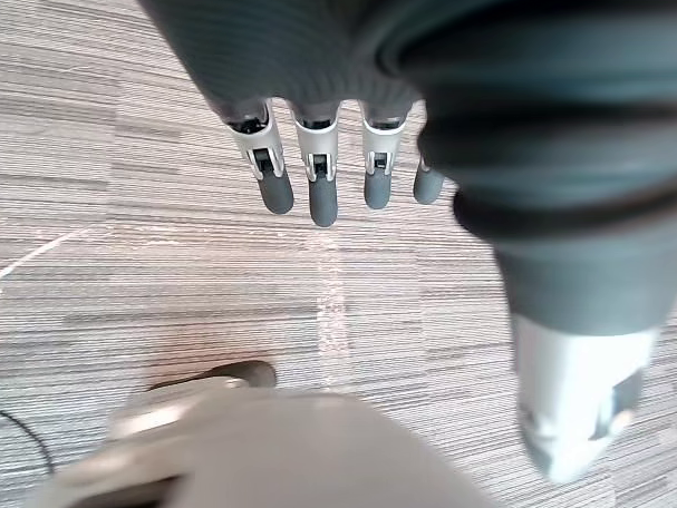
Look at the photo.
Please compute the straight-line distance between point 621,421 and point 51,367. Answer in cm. 60.0 centimetres.
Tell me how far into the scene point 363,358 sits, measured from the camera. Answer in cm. 59.2 centimetres.
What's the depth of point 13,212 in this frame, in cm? 47.5 centimetres.
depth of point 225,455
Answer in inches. 8.6 inches.
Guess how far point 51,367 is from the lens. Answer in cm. 45.6 centimetres.
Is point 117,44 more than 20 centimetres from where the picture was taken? Yes.
